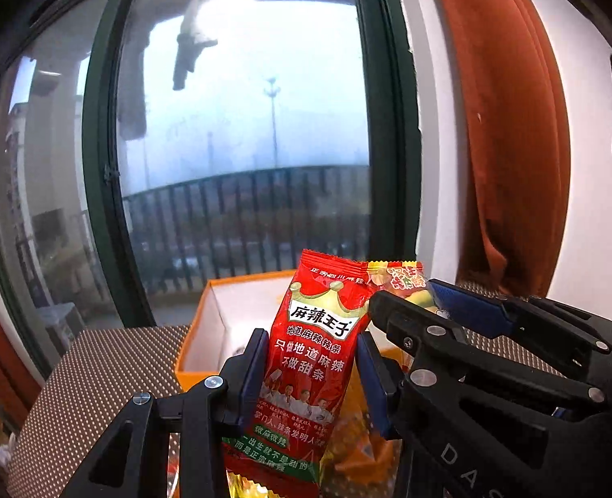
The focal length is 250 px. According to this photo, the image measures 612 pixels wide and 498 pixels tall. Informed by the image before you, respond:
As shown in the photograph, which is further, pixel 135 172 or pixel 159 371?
pixel 135 172

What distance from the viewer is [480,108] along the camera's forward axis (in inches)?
15.19

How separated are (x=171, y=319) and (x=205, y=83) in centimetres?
69.1

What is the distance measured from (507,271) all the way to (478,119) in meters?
0.371

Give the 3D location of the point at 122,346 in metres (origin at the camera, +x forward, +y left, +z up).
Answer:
(0.395, 0.396, -0.196)

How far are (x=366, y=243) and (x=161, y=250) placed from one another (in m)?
0.591

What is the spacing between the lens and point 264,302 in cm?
44.6

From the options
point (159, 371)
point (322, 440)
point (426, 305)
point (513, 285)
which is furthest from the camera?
point (513, 285)

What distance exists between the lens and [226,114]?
1.763 ft

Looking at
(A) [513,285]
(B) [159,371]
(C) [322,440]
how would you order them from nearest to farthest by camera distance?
(C) [322,440]
(B) [159,371]
(A) [513,285]

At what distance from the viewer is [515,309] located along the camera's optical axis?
0.085m

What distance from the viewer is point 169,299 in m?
0.663

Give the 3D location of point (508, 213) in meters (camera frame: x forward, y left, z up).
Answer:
(0.428, -0.458, 0.094)

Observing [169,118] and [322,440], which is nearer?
[322,440]

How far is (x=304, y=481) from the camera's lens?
0.238 ft

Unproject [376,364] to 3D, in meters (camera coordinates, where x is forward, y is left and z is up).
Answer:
(0.080, -0.025, -0.041)

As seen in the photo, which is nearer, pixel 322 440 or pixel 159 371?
pixel 322 440

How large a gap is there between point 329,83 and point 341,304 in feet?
2.076

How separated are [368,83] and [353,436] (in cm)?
74.2

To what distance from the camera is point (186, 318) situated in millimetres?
694

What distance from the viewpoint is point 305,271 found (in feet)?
0.476

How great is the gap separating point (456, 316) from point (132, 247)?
75.1 centimetres

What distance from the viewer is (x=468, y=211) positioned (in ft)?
1.792
